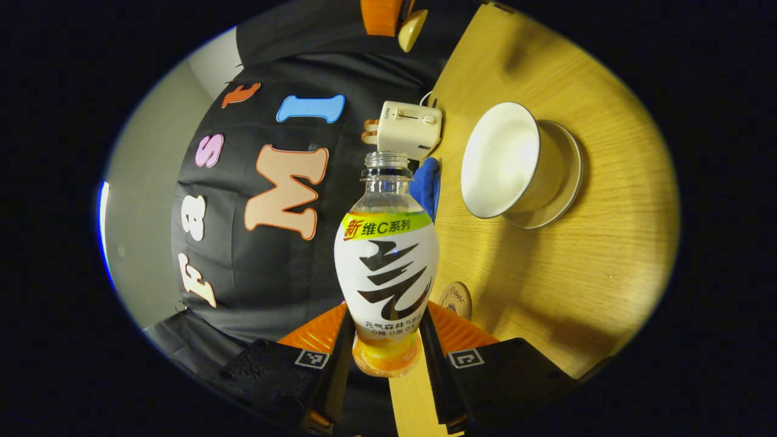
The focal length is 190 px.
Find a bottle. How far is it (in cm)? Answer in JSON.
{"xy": [386, 243], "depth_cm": 8.2}
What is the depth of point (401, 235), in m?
0.083
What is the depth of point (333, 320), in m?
0.099
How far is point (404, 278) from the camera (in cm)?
8.3
